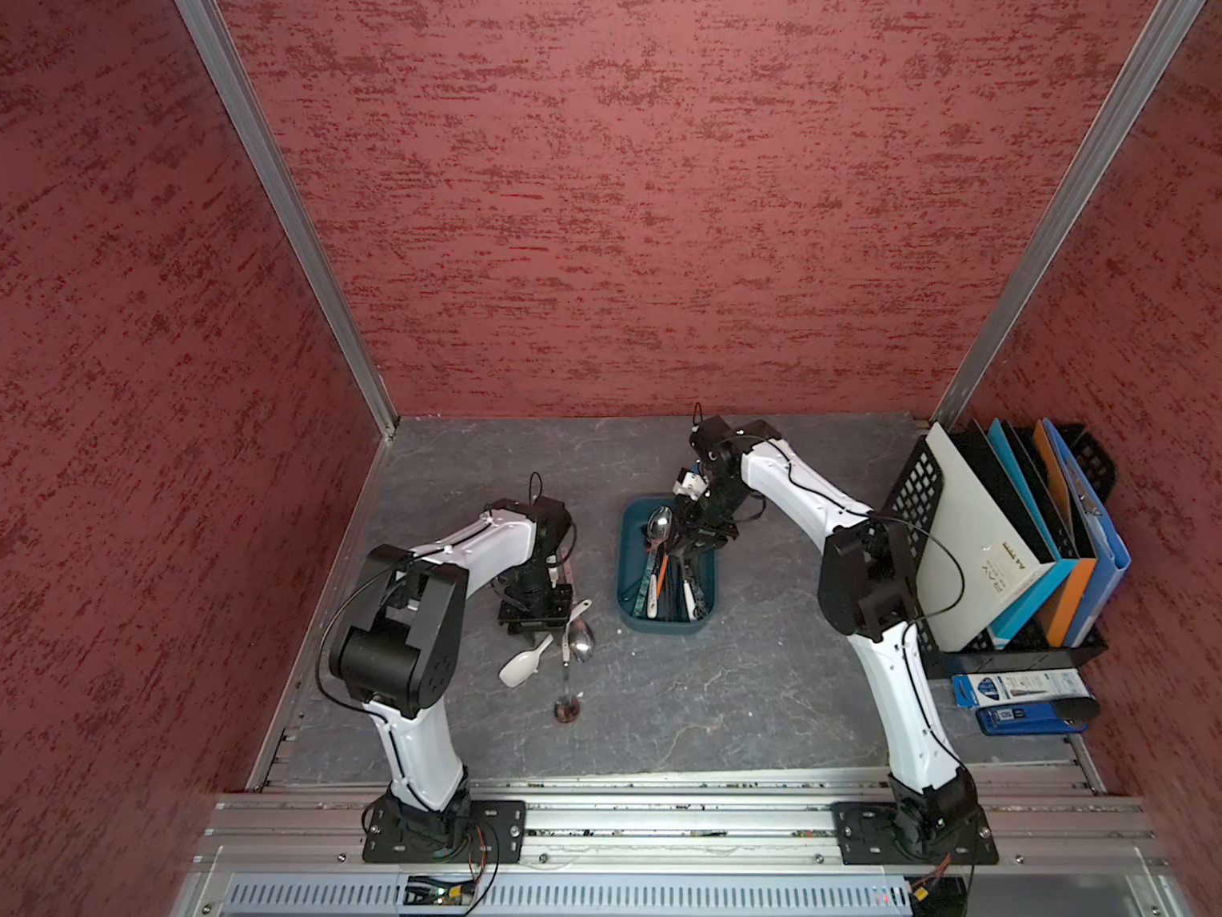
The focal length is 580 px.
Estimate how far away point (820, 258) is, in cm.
97.5
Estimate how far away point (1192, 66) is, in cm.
70.9
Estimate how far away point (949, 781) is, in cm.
65.9
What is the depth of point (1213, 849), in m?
0.68
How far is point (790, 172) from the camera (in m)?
0.86
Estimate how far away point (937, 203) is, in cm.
91.0
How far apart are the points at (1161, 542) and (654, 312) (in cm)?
81.5
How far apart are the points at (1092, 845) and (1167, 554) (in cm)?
39.6
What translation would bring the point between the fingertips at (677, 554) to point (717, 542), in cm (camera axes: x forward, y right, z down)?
-5.7, 5.9, -2.8
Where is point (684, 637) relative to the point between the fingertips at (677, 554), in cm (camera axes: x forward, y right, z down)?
-3.0, 0.8, 12.8
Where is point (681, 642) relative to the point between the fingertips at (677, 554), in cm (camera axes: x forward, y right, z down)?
-3.3, 0.4, 13.6
